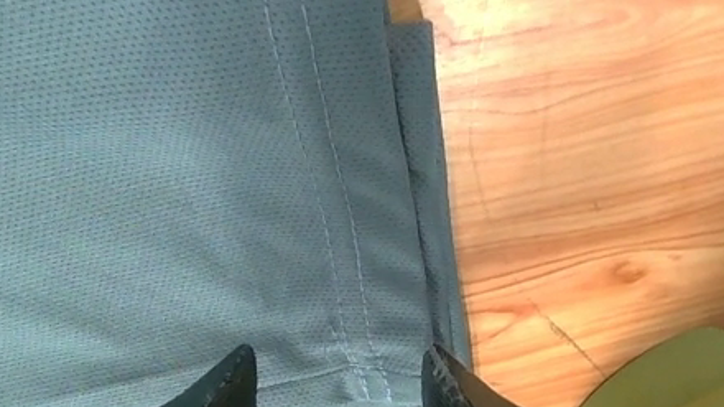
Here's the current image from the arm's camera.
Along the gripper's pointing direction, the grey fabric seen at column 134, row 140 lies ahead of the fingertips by 2.8 cm.
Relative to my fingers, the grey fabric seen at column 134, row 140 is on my left.
